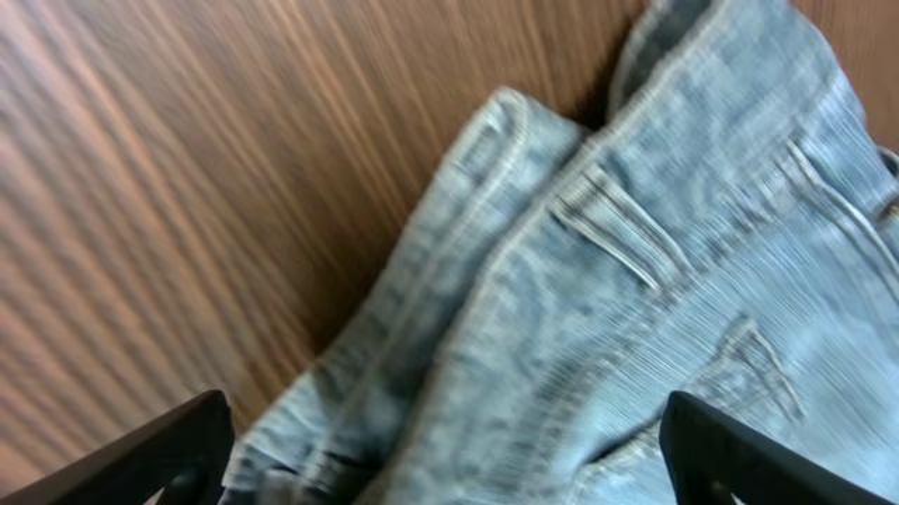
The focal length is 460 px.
Prompt: how far sideways is the waistband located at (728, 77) from the tool tip
Response: right by 7.1 centimeters

Prompt: In the camera's picture, would you move the gripper up or down to point at the waistband?
Response: up

Prompt: how far forward must the claw go to be level with the waistband
Response: 5.2 centimeters

